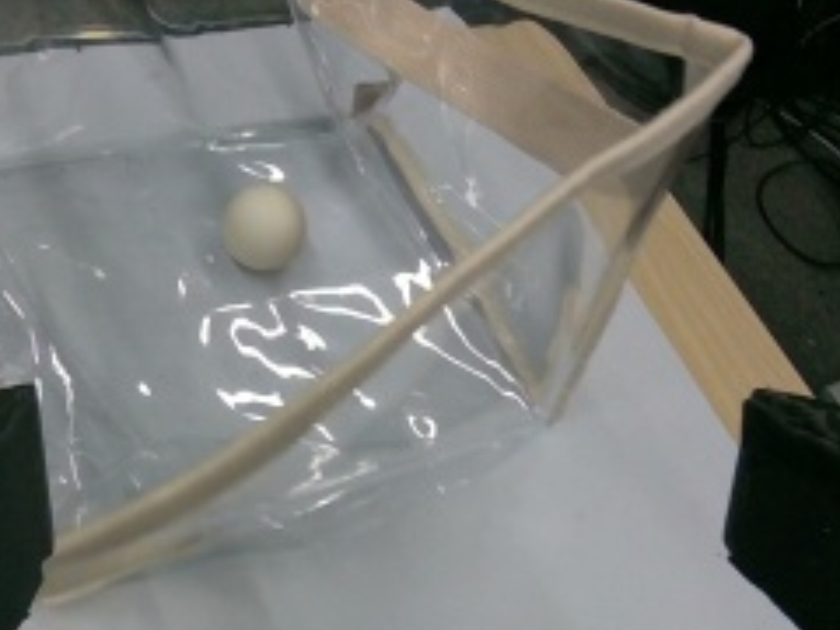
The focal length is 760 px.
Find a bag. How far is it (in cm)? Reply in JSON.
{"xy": [467, 103], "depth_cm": 27.8}
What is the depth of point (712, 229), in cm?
142.0
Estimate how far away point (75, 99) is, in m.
0.387
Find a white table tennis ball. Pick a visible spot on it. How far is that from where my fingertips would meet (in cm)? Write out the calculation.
Where the fingertips would meet: pixel (384, 418), depth ≈ 11.2 cm
White table tennis ball: pixel (267, 215), depth ≈ 36.4 cm
Forward = object depth - fingertip depth = 36.4 - 11.2 = 25.2 cm
Right of the fingertips ≈ -3.6 cm
Down from the fingertips ≈ -8.2 cm
Straight-line distance = √(forward² + right² + down²) = √(25.2² + (-3.6)² + (-8.2)²) = 26.7 cm
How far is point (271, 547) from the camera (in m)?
0.312
